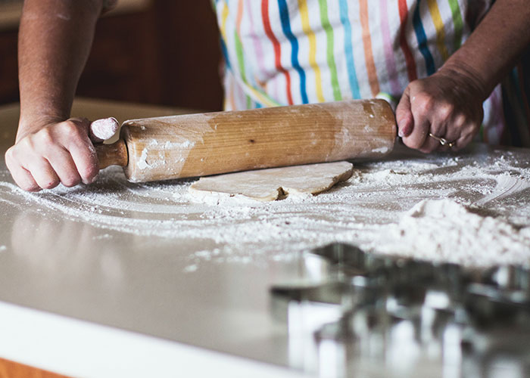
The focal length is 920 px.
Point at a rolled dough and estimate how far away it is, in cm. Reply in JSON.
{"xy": [274, 181], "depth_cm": 88.5}
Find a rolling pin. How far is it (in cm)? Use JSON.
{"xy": [250, 138], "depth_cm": 90.8}
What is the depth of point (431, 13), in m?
1.030
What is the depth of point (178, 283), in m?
0.695
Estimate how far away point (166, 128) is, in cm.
88.8
